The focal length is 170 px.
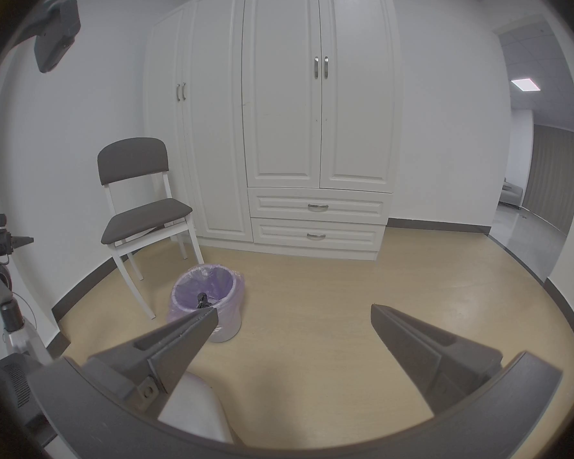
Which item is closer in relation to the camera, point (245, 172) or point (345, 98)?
point (345, 98)

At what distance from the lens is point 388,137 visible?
2.168 feet

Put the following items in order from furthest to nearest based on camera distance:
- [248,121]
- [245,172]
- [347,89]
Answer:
[245,172] > [248,121] > [347,89]

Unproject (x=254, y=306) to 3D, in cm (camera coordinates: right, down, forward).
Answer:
(-15.0, 35.8, 72.8)

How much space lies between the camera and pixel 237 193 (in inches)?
37.27

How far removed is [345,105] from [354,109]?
47 mm

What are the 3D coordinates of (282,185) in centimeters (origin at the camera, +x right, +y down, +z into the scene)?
(-2.4, -23.4, 87.5)

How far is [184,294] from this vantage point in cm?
54.1

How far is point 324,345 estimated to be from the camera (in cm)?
54.7

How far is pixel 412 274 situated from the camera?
0.85m

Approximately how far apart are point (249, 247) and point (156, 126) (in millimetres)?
1061

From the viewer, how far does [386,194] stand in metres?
0.79

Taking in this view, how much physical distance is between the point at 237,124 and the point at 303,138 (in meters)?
0.36

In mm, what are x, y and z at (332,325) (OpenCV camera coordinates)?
(187, 400, 625)

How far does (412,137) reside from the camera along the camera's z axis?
3.382 feet

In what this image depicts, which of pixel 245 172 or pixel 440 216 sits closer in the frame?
pixel 245 172

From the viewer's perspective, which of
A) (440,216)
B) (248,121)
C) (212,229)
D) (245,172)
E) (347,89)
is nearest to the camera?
(347,89)

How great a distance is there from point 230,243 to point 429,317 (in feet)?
4.08

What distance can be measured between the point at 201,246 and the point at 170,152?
0.70 m

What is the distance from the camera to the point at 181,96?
715 millimetres

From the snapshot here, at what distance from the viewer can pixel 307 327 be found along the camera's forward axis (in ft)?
2.05

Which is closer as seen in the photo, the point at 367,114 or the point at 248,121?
the point at 367,114

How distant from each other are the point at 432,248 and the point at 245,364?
4.785ft
